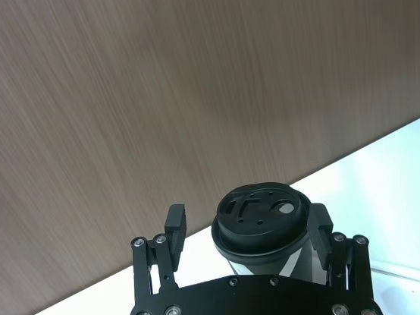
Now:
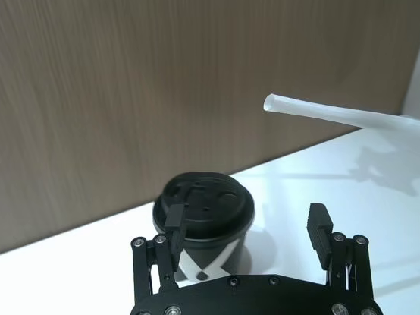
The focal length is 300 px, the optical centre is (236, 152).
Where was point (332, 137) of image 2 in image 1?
[412, 119]
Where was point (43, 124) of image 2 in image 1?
[115, 163]
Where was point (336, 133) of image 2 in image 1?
[416, 115]
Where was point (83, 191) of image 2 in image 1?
[159, 217]
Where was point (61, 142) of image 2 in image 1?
[132, 175]
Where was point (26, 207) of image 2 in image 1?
[115, 237]
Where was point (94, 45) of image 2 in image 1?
[143, 84]
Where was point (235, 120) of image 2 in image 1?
[293, 123]
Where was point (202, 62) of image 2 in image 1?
[246, 74]
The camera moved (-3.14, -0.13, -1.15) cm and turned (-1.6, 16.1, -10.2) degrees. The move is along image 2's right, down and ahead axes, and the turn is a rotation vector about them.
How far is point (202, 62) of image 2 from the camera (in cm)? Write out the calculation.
Match in image 1: (246, 74)
Lens distortion: small
Without the rotation = (246, 74) rotated by (1.6, -16.1, 10.2) degrees = (176, 58)
Parallax in x = 176 − 202 = -26 px
Pixels from centre = 176 − 236 = -60 px
Depth = (focal length × move right − pixels from centre × move ahead) / parallax = (300 × (-3.14) − (-60) × (-1.15)) / (-26) = (-942 − 69) / (-26) = -1011 / (-26) = 38.9 cm
